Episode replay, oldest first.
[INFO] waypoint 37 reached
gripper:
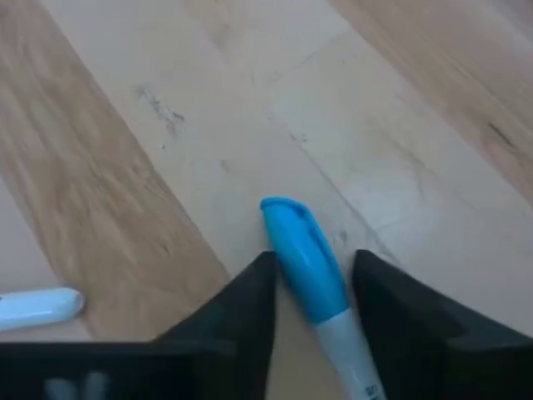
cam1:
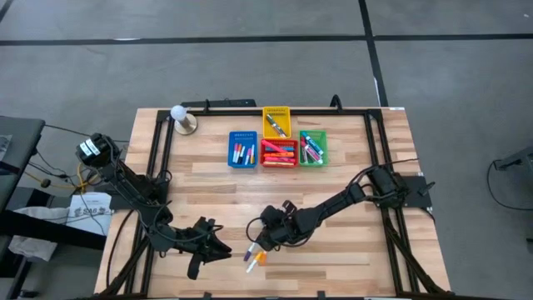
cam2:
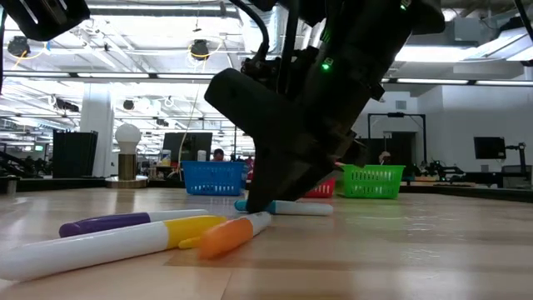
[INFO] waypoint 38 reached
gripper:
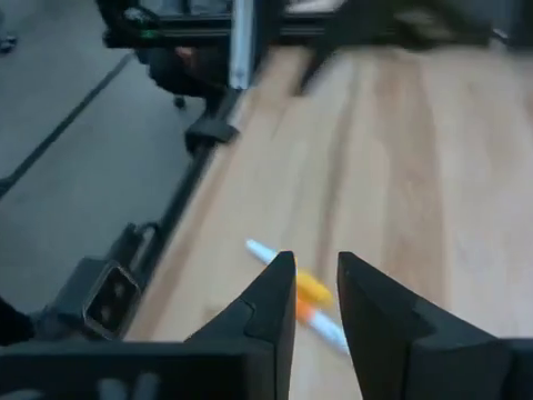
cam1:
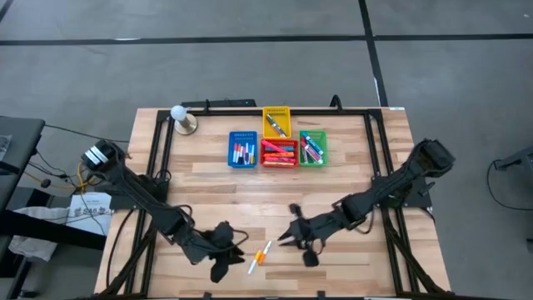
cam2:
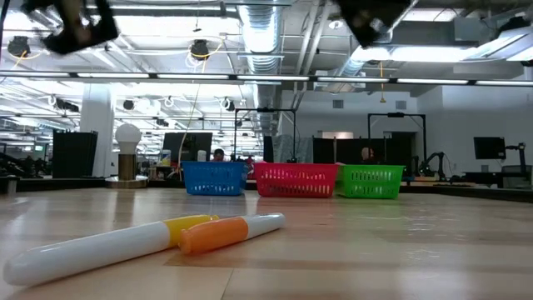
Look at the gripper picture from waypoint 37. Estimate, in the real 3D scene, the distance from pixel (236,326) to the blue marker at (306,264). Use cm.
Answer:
They're about 2.9 centimetres apart.
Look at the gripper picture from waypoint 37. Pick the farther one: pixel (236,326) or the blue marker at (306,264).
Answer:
That's the blue marker at (306,264).
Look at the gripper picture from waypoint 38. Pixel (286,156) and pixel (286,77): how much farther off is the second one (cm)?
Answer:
About 9.5 centimetres further away.
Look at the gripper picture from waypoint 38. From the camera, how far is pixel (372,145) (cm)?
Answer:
It's roughly 36.4 centimetres from the lens.
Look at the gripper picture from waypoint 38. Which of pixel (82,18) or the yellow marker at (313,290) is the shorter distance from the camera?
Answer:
The yellow marker at (313,290) is closest.
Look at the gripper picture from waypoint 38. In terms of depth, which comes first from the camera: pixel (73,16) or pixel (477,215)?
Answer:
Should be pixel (477,215).
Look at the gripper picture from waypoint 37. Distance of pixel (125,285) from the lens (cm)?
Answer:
9.9 centimetres, roughly.
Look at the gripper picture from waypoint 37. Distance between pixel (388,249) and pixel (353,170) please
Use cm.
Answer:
I'd say 2.3 centimetres.
